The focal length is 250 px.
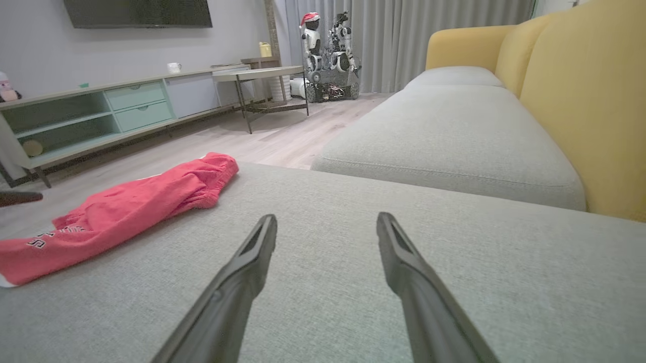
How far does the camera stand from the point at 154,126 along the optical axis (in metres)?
1.937

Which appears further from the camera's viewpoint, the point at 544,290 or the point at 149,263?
the point at 149,263

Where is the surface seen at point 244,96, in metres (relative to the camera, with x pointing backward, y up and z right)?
(-2.752, 1.173, -0.876)

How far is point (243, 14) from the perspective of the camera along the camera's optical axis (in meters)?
2.890

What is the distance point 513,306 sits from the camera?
0.173 meters

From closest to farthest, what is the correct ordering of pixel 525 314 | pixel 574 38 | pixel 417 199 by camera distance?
pixel 525 314 < pixel 417 199 < pixel 574 38

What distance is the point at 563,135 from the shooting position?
59.7 cm

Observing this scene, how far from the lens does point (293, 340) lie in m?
0.170

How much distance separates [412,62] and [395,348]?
373.8 cm

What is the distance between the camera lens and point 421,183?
19.55 inches

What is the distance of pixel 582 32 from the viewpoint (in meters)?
0.588

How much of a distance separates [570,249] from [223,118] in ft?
9.960

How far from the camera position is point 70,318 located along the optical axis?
8.17 inches

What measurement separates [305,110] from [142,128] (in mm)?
1570

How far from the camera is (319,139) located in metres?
1.807

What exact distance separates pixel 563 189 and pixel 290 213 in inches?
18.64

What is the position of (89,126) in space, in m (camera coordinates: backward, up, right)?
(-1.750, 0.553, -1.703)

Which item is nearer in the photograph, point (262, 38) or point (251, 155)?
point (251, 155)

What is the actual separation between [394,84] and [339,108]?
3.868 feet

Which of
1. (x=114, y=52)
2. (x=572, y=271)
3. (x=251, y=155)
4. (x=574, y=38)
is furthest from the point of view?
(x=114, y=52)

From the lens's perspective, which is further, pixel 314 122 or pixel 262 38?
pixel 262 38

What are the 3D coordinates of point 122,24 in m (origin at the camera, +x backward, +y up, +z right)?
(-1.799, 1.349, -1.520)

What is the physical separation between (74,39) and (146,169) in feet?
3.576
